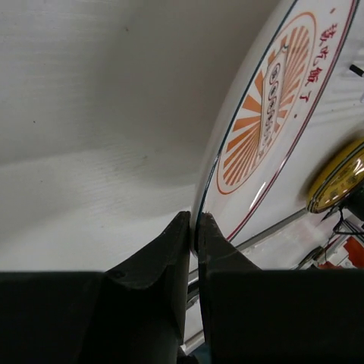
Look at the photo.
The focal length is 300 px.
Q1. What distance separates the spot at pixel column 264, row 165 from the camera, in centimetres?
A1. That's 21.5 cm.

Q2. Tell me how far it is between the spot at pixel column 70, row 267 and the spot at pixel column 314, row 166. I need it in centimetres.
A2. I get 31.4 cm.

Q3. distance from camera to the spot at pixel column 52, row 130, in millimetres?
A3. Estimated at 125 mm.

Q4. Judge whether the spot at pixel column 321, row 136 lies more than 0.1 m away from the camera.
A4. Yes

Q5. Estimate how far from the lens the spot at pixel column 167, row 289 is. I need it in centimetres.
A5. Close to 7.0 cm.

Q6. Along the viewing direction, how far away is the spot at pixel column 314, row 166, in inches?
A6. Depth: 14.8 in.

